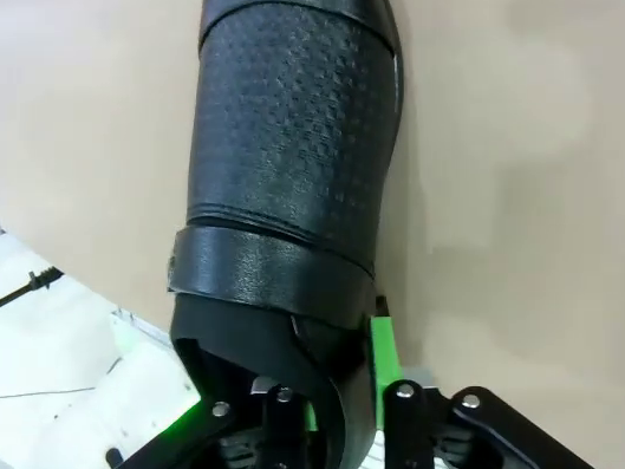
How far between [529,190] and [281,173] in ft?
0.321

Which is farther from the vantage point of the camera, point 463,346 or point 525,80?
point 463,346

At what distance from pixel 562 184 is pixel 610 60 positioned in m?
0.051

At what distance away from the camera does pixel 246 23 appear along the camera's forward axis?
122mm

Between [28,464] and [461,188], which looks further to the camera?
[28,464]

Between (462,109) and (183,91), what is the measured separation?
14.7 centimetres

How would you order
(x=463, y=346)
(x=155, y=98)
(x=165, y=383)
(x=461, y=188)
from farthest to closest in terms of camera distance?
1. (x=165, y=383)
2. (x=155, y=98)
3. (x=463, y=346)
4. (x=461, y=188)

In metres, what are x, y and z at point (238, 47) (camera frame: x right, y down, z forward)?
(-0.024, -0.057, 0.123)

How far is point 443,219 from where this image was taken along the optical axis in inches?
6.85

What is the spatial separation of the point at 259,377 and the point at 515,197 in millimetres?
115

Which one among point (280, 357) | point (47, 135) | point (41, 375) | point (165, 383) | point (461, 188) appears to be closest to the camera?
point (280, 357)

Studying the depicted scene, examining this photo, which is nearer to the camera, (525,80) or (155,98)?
(525,80)

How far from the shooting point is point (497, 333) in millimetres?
181

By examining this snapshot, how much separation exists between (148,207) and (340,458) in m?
0.211

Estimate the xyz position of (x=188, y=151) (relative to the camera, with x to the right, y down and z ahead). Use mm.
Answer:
(-70, -46, 233)

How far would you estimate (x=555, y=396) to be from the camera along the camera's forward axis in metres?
0.177

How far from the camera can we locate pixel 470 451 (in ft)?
0.300

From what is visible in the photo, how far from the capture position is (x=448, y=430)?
94mm

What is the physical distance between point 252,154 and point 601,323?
15.7 cm

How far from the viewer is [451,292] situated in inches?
7.27

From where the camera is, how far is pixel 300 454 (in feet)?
0.281

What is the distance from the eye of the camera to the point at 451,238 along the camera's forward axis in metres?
0.175

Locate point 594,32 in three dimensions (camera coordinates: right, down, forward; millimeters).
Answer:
(98, -71, 115)
